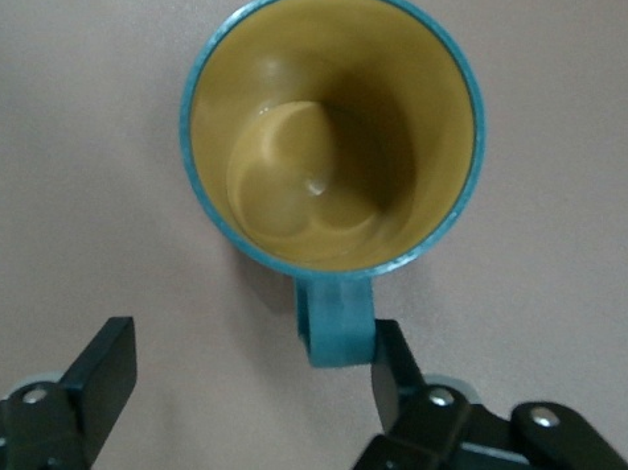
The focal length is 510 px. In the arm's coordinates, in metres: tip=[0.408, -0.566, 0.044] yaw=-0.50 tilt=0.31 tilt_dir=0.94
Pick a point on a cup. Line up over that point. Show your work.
Cup: pixel (335, 128)
Going straight down, the gripper lands at: (255, 339)
Offset right in the image ≈ 0.035 m
Offset up in the image ≈ 0.090 m
Image right, in the arm's axes = (cos(yaw), sin(yaw)) = (cos(-0.50), sin(-0.50)) = (0.878, -0.479)
Image up, in the arm's axes = (-sin(yaw), cos(yaw)) = (0.479, 0.878)
Move = offset right × image right + offset up × image up = 0.035 × (0.878, -0.479) + 0.090 × (0.479, 0.878) = (0.074, 0.062) m
Goal = tip + move = (0.408, -0.566) + (0.074, 0.062) = (0.482, -0.504) m
Distance to move = √(0.074² + 0.062²) = 0.097 m
Lined up before moving (within 0.02 m)? 0.097 ≥ 0.02, so no
